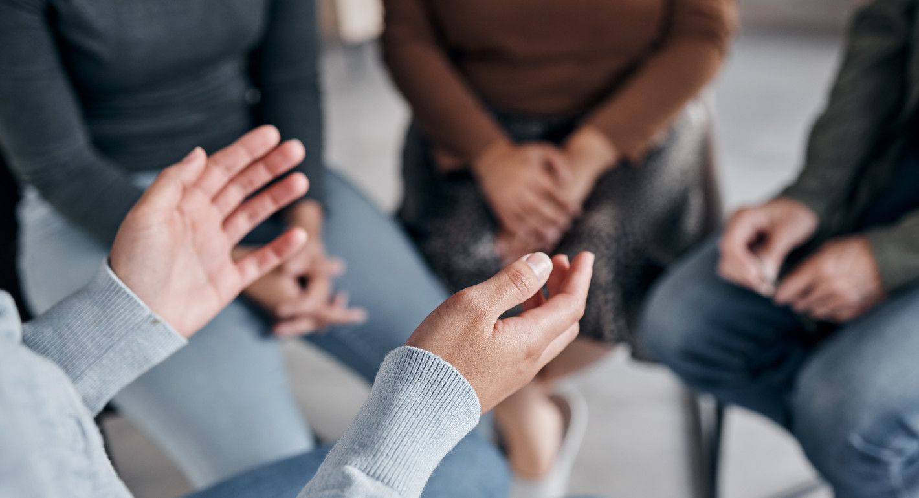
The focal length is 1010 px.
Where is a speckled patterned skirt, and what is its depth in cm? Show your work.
Pixel: (606, 226)
Endpoints: (402, 220), (719, 215)
Apparent span = sqrt((719 - 402)^2 + (220 - 215)^2) = 317 px
Physical span ≈ 42.0 cm
Distance = focal length * physical span / apparent span = 1010 * 42.0 / 317 = 133.8 cm
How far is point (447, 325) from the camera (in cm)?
76.0
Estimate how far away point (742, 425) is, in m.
1.647
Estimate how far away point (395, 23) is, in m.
1.390
